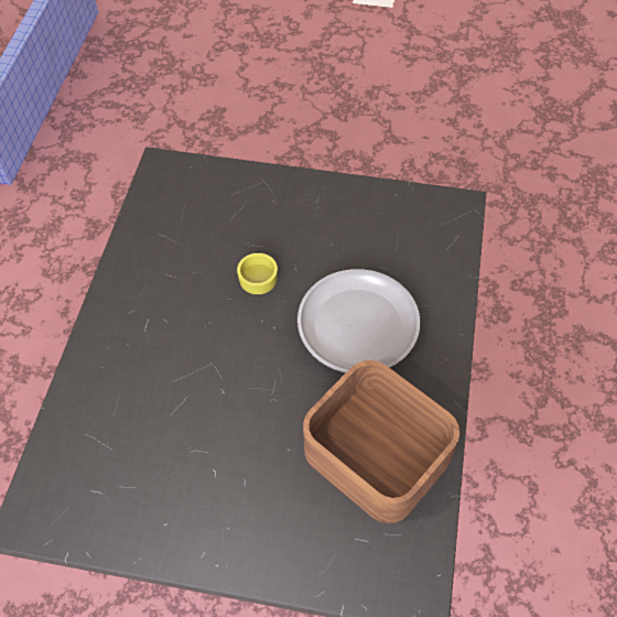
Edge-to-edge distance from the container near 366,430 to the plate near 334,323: 0.3 in
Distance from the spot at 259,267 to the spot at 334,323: 6.3 in
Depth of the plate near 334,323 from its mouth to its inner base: 0.7 in
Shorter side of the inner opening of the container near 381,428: 5.5 in
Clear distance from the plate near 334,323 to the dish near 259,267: 2.3 in
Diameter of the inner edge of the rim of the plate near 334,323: 6.8 in
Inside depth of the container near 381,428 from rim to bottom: 2.9 in
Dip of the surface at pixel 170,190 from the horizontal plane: 0 deg
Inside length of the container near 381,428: 6.3 in
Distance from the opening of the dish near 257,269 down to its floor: 0.9 in
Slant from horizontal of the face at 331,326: 0 deg
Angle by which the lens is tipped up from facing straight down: 32 deg
